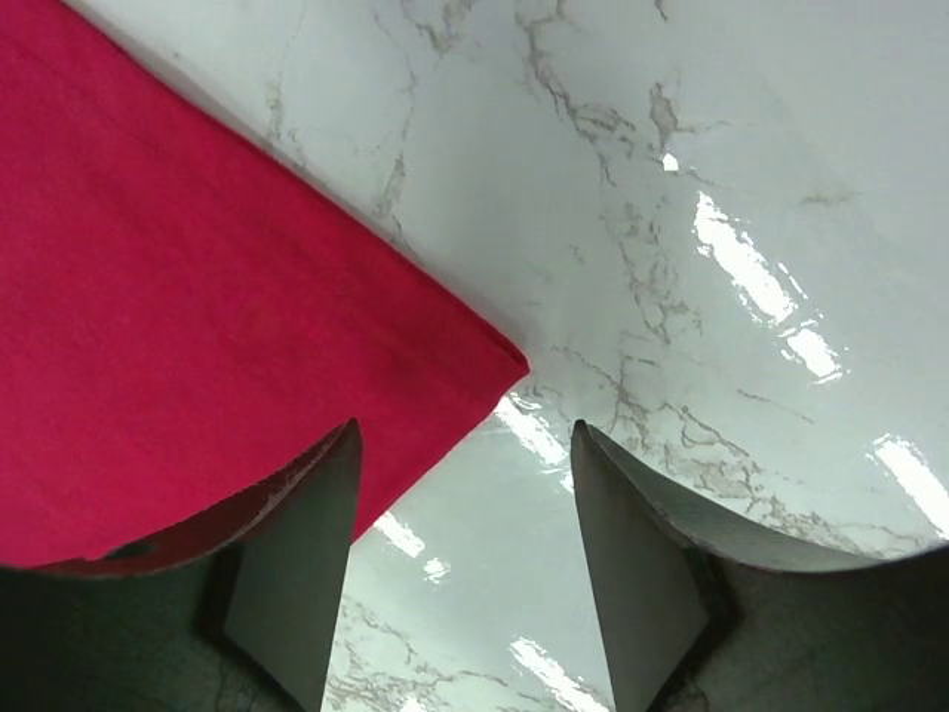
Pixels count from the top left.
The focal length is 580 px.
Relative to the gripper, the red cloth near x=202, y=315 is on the left.
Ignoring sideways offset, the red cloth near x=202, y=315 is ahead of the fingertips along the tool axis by 0.04 meters.
